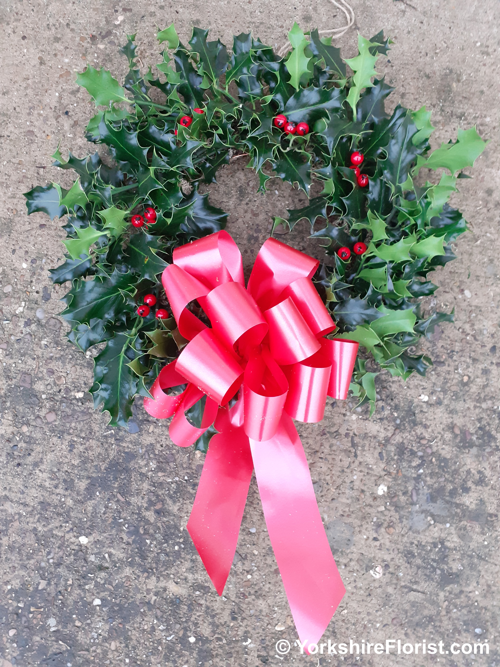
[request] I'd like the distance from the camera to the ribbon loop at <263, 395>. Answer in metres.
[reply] 0.434 metres.
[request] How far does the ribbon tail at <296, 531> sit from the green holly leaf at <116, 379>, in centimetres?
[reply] 20.4 centimetres.
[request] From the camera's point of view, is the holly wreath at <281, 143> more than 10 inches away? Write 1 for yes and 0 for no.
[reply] 1
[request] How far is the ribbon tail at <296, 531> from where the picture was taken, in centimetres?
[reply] 50.6 centimetres.
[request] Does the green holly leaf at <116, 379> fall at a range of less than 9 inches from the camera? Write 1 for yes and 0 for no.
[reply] 0
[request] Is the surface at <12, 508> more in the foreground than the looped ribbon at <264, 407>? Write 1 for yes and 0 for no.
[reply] 0
